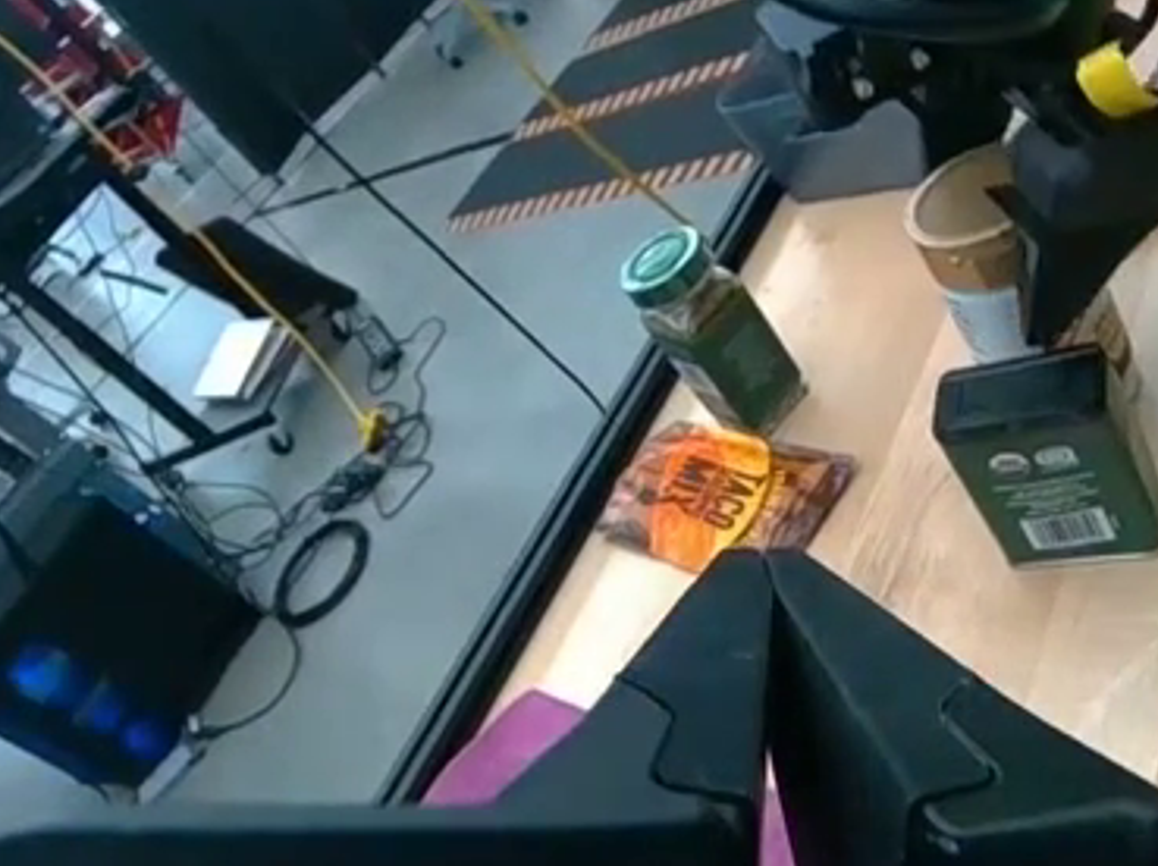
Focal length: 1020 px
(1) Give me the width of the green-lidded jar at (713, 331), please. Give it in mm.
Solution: Approximately 49 mm.
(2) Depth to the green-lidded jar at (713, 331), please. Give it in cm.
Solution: Looks like 48.9 cm.
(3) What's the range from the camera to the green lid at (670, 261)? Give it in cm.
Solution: Around 47.7 cm.
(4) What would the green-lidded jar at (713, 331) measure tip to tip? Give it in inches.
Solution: Estimated 4.5 in.
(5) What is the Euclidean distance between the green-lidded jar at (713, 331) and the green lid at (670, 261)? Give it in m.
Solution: It comes to 0.040 m.
